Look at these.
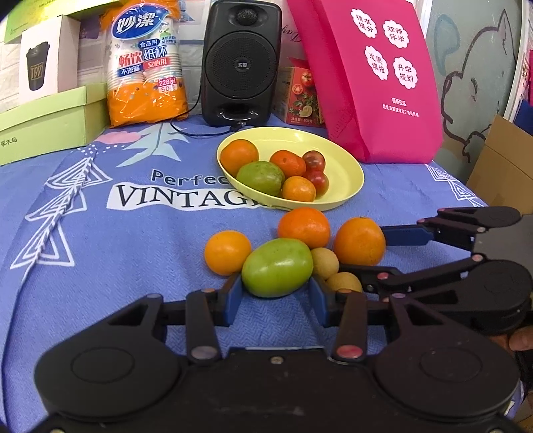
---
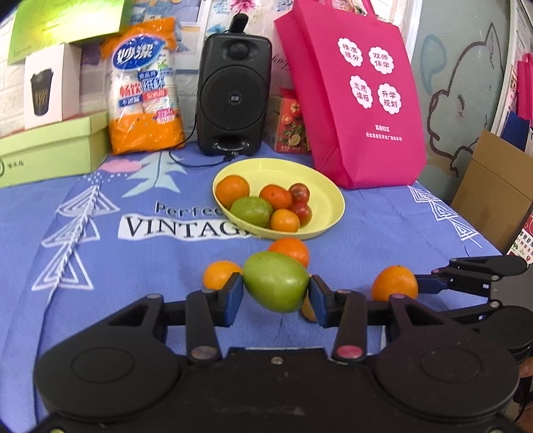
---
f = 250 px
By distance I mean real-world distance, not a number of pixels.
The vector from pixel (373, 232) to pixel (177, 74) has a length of 483 mm.
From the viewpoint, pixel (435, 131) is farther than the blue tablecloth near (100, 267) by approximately 579 mm.
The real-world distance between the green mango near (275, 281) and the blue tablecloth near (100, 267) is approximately 178 mm.
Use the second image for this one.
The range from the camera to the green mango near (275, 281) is 134 mm.
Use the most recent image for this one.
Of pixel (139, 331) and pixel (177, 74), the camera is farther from pixel (177, 74).
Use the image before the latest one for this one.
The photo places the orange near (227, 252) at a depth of 160 mm.
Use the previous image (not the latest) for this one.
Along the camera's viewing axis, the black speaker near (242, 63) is 336 mm out.
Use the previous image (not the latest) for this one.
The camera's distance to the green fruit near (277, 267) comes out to 137 mm.
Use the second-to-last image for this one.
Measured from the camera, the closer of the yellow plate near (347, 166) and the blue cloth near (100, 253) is the blue cloth.
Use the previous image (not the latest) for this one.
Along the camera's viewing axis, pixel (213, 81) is 343 mm out.
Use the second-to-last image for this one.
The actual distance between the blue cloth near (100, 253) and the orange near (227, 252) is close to 103 mm.
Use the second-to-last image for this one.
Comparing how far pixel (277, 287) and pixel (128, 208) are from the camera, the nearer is pixel (277, 287).
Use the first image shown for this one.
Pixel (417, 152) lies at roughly 418 mm from the camera.
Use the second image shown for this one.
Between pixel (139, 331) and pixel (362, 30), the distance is 629 mm.
